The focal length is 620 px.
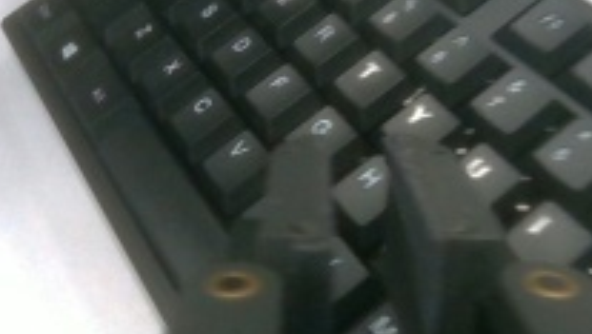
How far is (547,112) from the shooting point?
0.14m

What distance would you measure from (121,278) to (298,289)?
0.354ft

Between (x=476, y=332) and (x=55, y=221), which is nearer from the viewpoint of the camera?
(x=476, y=332)

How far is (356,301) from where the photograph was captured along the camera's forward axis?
126 mm

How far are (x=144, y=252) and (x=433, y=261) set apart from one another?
9.6 centimetres

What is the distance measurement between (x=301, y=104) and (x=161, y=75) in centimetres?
4.4

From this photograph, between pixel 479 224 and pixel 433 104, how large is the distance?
0.07 metres

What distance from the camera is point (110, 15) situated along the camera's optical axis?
7.62 inches

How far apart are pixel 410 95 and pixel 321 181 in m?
0.07

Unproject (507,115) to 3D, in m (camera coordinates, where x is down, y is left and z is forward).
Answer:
(-0.012, -0.047, 0.138)

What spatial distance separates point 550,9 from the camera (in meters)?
0.15

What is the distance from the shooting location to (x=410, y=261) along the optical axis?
3.37 inches

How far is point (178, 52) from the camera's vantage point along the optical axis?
177 millimetres

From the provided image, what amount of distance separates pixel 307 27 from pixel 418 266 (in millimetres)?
104

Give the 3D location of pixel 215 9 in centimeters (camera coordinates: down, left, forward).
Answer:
(-4.6, 2.3, 18.1)

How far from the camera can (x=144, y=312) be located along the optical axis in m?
0.16

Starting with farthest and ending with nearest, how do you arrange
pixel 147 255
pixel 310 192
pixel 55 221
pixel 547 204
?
1. pixel 55 221
2. pixel 147 255
3. pixel 547 204
4. pixel 310 192

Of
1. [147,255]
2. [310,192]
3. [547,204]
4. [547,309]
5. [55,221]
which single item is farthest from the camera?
[55,221]

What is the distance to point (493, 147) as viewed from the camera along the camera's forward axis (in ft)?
0.46

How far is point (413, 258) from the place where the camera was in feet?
0.28

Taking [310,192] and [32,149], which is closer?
[310,192]

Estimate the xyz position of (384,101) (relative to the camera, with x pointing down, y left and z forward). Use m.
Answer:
(-0.016, -0.022, 0.150)

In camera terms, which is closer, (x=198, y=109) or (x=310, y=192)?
(x=310, y=192)
